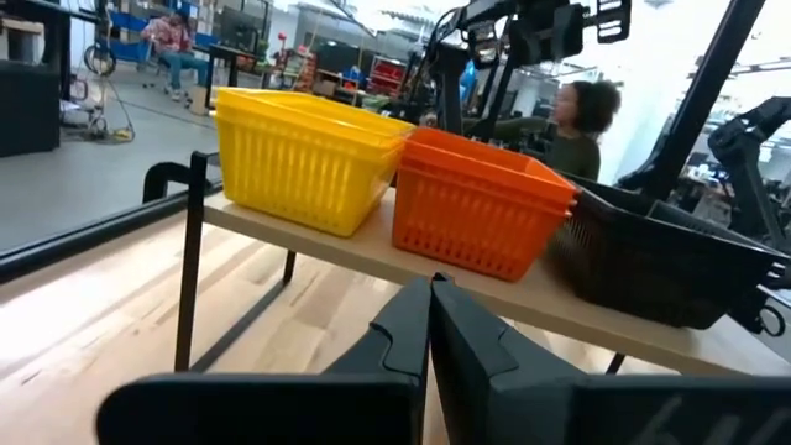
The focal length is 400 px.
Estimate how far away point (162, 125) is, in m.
4.537
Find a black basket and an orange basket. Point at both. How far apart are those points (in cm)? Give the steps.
Black basket: pixel (651, 263), depth ≈ 25.6 cm
Orange basket: pixel (485, 202), depth ≈ 24.7 cm
Gap across the image ≈ 11.7 cm
Depth gap = 25.6 - 24.7 = 0.9 cm
Total distance = sqrt(gap across the image^2 + depth gap^2) = sqrt(11.7^2 + 0.9^2) = 11.7 cm
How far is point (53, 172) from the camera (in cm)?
270.4
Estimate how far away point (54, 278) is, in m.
0.377
